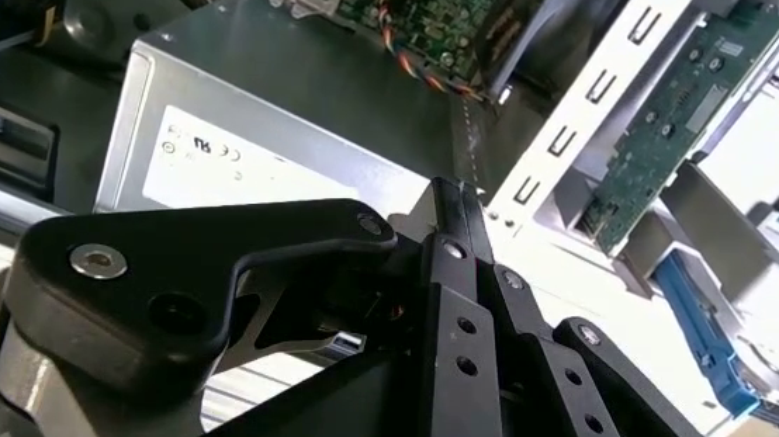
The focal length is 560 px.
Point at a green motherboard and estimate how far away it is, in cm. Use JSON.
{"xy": [722, 52], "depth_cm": 29.2}
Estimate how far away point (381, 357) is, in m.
0.087
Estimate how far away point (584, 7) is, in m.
0.184
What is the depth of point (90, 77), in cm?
34.4
